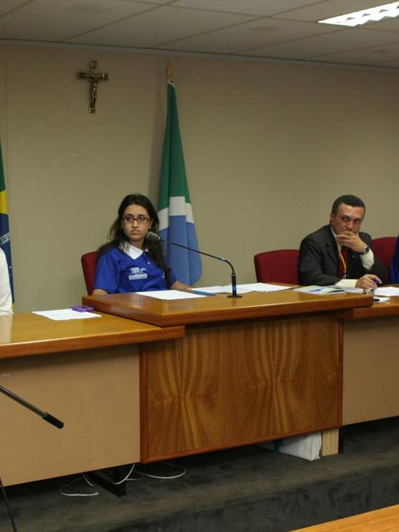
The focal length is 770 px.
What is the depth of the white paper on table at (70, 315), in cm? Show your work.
Edge pixels: (32, 312), (100, 316)
True size ≈ 30.0 cm
Size in pixels = sqrt((100 - 32)^2 + (316 - 312)^2) = 68 px
Depth = focal length * true size / size in pixels = 770 * 30.0 / 68 = 339.7 cm
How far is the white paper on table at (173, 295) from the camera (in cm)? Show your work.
Edge pixels: (138, 294), (203, 295)
True size ≈ 30.8 cm
Size in pixels = sqrt((203 - 138)^2 + (295 - 294)^2) = 65 px
Depth = focal length * true size / size in pixels = 770 * 30.8 / 65 = 364.9 cm
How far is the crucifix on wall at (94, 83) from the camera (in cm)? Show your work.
Edge pixels: (79, 70), (94, 113)
True size ≈ 33.3 cm
Size in pixels = sqrt((94 - 79)^2 + (113 - 70)^2) = 46 px
Depth = focal length * true size / size in pixels = 770 * 33.3 / 46 = 557.4 cm
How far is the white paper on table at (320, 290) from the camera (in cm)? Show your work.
Edge pixels: (295, 289), (345, 291)
True size ≈ 24.3 cm
Size in pixels = sqrt((345 - 295)^2 + (291 - 289)^2) = 50 px
Depth = focal length * true size / size in pixels = 770 * 24.3 / 50 = 374.2 cm
